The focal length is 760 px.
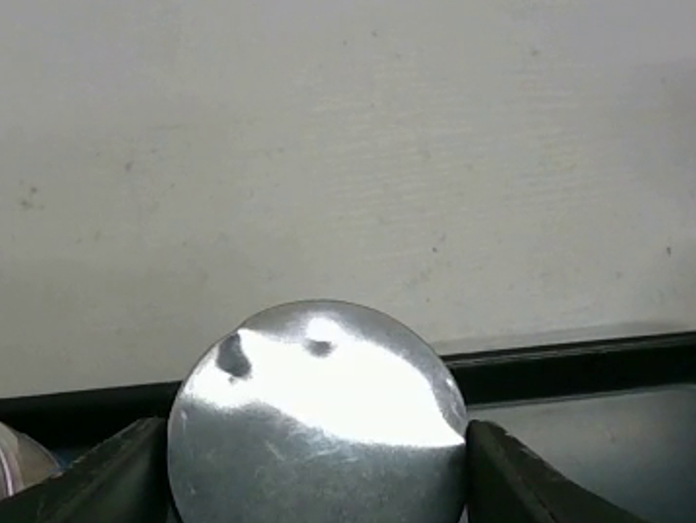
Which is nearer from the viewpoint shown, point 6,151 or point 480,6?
point 6,151

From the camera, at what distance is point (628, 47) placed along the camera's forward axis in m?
0.375

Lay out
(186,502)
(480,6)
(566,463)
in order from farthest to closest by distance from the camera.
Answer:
(480,6) > (566,463) > (186,502)

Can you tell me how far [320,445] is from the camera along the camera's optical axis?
0.449 feet

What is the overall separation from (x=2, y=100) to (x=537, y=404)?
0.261 meters

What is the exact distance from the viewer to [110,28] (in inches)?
14.03

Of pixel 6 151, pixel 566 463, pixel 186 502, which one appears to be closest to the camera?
pixel 186 502

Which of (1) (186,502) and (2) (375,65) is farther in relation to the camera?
(2) (375,65)

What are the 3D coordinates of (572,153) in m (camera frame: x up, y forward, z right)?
(0.048, 0.349, 0.100)

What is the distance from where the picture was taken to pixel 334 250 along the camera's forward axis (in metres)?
0.320

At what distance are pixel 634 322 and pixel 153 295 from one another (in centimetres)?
19.9

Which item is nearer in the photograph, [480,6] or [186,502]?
[186,502]

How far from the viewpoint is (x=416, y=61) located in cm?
36.2

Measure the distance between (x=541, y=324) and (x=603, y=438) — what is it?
0.052 meters

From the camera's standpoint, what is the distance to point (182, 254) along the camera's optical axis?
1.032 feet

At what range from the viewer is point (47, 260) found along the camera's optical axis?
30.9 centimetres

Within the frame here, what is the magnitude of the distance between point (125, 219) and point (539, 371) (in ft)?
0.585

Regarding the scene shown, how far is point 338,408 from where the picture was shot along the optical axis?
0.140 metres

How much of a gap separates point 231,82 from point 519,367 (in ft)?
0.587

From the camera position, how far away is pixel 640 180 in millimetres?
346

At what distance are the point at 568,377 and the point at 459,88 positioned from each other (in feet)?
0.469

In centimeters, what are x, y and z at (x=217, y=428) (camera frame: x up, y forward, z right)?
(-3.1, 13.7, -2.4)

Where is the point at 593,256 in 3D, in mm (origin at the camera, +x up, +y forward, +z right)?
(2, 329, 105)
